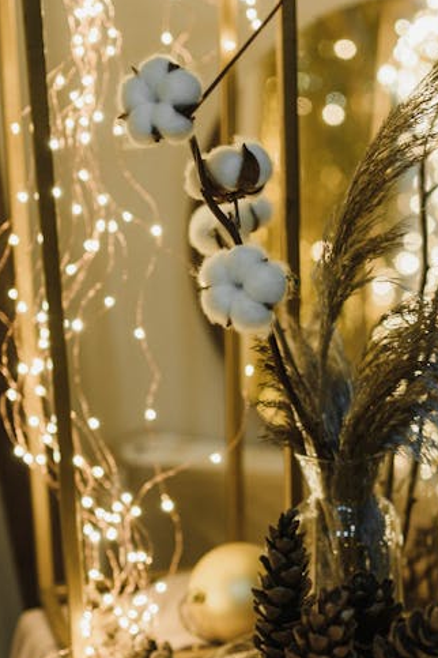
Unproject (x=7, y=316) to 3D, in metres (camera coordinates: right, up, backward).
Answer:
(-0.30, 0.02, -1.89)

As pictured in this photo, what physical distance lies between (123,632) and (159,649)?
0.10 meters

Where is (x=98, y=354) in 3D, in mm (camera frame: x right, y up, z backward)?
(-196, -44, -2184)

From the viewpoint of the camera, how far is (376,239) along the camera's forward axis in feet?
3.77

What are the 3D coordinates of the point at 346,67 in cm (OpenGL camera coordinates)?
(19, 38, -201)

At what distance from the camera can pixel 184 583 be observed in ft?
5.75

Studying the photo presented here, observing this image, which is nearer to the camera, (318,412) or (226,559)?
(318,412)

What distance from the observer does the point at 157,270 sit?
7.18ft

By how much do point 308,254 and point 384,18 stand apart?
359 millimetres

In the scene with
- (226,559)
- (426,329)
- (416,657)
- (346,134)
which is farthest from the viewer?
(346,134)

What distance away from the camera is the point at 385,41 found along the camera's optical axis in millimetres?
1995

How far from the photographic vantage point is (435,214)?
1968mm

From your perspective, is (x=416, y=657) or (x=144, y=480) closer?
(x=416, y=657)

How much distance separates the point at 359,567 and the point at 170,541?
940 mm

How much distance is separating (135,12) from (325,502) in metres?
1.11

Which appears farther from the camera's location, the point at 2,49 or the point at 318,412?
the point at 2,49

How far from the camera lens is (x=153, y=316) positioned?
7.21 feet

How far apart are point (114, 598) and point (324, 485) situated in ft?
1.52

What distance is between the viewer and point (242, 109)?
2063 millimetres

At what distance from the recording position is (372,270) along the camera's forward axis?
119cm

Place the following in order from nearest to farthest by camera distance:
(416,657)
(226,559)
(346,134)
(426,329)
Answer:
(416,657) → (426,329) → (226,559) → (346,134)

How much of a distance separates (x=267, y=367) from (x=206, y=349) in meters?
1.01

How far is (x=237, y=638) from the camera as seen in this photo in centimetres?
150
